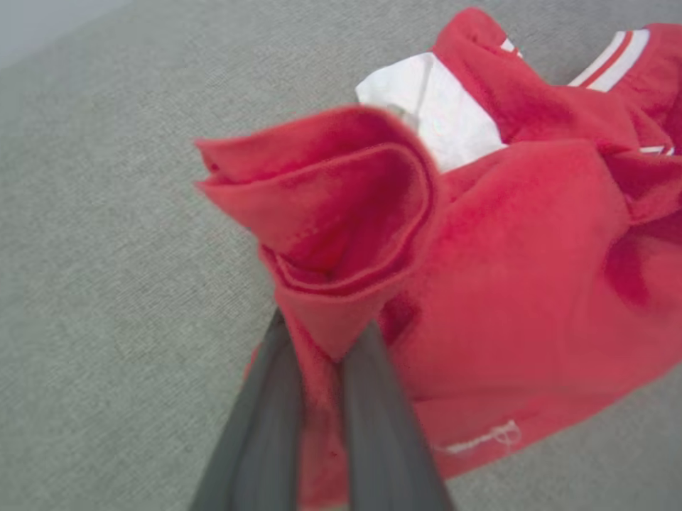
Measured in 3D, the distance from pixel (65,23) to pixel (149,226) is 34cm.
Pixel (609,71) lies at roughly 17cm from the camera.
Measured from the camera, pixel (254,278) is 17cm away.
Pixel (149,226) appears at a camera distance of 18cm.
